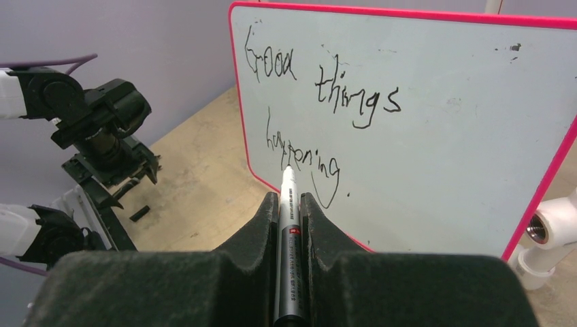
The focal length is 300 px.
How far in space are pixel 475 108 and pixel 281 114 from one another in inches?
10.01

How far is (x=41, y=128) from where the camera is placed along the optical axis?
620 millimetres

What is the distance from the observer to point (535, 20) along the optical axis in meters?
0.193

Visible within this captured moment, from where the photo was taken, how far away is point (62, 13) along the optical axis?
1.861 feet

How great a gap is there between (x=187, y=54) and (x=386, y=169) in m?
0.642

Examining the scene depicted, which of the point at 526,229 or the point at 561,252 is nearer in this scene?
the point at 526,229

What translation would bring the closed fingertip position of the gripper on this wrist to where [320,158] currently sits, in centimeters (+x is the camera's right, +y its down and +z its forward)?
(3.9, -3.9, 25.7)

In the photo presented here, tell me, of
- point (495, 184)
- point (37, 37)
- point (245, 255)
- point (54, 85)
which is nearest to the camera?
point (245, 255)

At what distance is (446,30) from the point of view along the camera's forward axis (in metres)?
0.233

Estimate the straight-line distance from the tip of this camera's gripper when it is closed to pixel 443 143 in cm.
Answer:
19.2

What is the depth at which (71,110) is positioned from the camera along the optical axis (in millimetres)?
389

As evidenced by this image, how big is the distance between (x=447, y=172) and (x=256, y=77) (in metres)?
0.293

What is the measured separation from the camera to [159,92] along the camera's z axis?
29.40 inches

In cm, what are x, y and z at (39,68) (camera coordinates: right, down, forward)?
(-32.4, -12.6, 37.2)

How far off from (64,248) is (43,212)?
64 mm

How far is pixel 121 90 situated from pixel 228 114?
33.7 centimetres

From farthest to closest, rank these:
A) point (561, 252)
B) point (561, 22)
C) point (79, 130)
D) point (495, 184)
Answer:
1. point (79, 130)
2. point (561, 252)
3. point (495, 184)
4. point (561, 22)

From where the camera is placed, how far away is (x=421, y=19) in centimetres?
24.3

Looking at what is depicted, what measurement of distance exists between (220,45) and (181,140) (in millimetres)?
287

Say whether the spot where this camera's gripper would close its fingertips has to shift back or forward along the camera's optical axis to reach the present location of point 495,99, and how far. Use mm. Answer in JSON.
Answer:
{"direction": "forward", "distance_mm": 79}

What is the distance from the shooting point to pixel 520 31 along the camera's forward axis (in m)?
0.200

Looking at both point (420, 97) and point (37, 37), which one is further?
point (37, 37)

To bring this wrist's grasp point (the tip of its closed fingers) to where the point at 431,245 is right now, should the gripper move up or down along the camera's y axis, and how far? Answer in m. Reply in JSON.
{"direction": "down", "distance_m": 0.061}

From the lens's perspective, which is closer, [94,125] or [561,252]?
[561,252]

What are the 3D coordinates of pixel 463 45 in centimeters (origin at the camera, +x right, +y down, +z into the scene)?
(13.2, -9.5, 22.8)

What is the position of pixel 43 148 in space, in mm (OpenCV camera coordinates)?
(-545, -42, 635)

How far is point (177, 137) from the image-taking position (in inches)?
29.59
